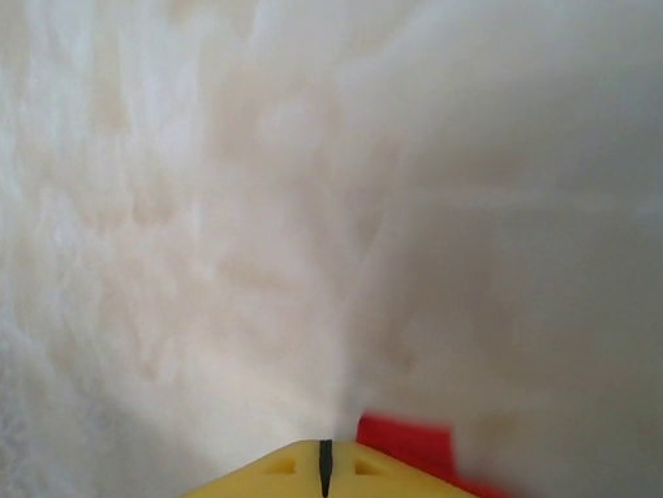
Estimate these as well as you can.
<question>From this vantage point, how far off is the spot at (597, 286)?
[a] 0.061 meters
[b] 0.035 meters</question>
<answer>[a] 0.061 meters</answer>
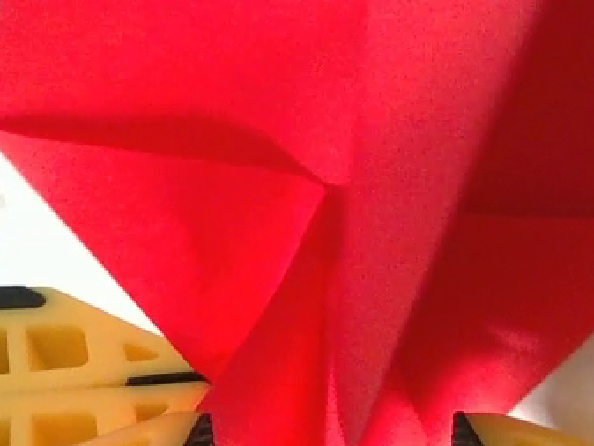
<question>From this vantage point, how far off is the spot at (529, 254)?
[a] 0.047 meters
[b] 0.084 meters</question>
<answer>[b] 0.084 meters</answer>
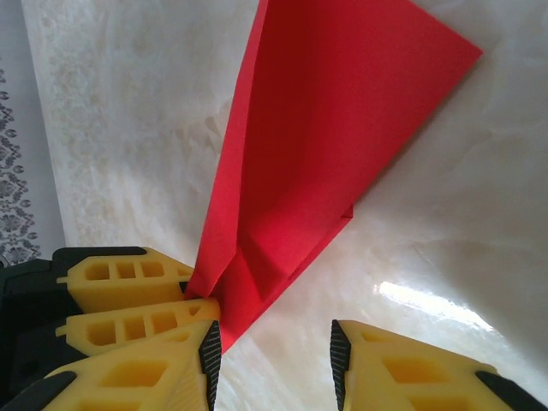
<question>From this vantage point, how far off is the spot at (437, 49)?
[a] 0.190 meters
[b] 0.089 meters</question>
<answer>[b] 0.089 meters</answer>
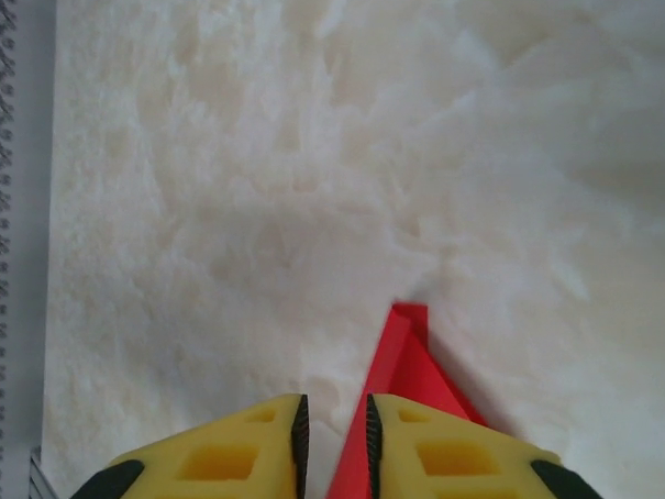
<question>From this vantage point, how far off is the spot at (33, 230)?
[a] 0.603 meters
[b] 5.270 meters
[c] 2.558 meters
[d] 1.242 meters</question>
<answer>[a] 0.603 meters</answer>
